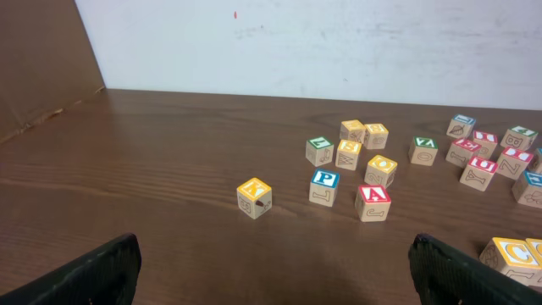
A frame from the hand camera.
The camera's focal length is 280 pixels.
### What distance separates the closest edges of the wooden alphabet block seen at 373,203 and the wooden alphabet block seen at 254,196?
About 0.10 metres.

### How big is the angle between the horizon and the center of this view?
About 34°.

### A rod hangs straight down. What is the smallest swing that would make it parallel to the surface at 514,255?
About 89°.

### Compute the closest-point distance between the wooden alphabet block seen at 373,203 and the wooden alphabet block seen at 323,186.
About 0.02 metres.

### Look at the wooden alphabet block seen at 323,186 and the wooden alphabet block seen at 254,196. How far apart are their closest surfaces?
About 0.05 metres.

